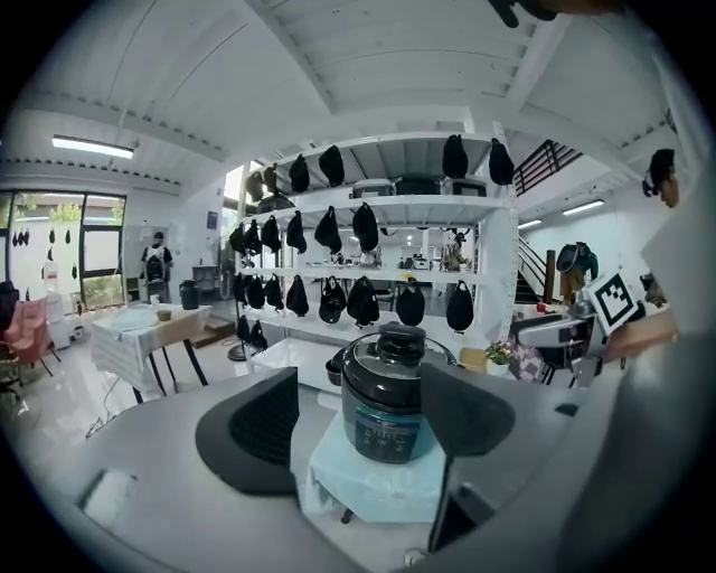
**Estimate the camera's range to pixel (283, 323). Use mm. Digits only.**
1165

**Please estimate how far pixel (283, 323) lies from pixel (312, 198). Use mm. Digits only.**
1258

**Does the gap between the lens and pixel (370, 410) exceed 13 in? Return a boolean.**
False

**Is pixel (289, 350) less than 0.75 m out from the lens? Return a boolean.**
False

